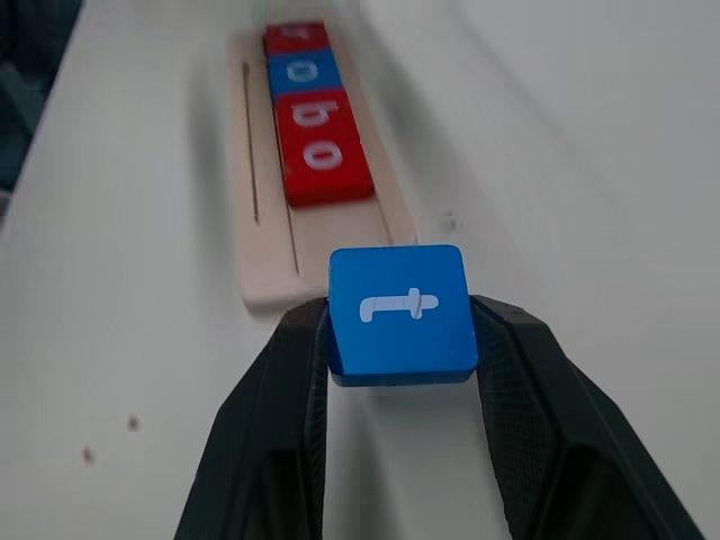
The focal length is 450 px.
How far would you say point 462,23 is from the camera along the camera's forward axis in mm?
239

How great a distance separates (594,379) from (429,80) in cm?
15.2

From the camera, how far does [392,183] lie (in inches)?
6.35

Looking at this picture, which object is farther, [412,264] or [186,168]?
[186,168]

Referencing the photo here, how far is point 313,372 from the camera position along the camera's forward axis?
0.070 m

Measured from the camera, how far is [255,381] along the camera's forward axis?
2.72 inches

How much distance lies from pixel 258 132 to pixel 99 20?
0.504 feet

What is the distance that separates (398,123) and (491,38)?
8.5cm

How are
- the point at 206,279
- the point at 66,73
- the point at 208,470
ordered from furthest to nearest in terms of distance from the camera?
the point at 66,73, the point at 206,279, the point at 208,470

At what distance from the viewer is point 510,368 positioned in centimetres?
7.4

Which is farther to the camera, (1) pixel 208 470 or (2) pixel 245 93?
(2) pixel 245 93

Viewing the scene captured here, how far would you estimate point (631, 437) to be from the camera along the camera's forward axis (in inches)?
2.47

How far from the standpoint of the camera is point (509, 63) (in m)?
0.216

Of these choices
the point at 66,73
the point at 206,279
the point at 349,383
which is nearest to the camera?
the point at 349,383

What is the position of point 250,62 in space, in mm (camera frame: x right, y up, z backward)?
(-48, 95, -201)

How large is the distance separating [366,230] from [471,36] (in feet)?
0.485

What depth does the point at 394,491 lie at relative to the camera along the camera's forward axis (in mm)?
105

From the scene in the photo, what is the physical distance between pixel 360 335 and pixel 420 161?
0.109 metres

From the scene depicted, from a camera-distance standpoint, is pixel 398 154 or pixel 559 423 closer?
pixel 559 423

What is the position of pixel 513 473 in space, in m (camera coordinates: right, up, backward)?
(0.027, -0.035, -0.075)

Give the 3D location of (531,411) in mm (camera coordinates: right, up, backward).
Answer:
(26, -21, -66)

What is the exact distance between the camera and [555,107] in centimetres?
19.7

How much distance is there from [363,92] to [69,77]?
0.494 ft
